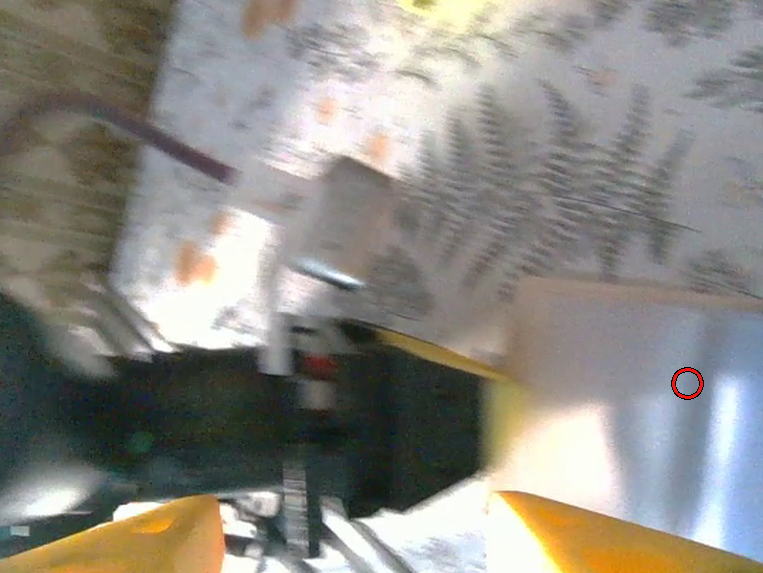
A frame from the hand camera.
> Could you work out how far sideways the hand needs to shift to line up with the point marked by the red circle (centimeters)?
12.0 centimetres to the right.
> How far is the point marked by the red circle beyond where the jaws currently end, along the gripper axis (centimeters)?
9.6 centimetres.
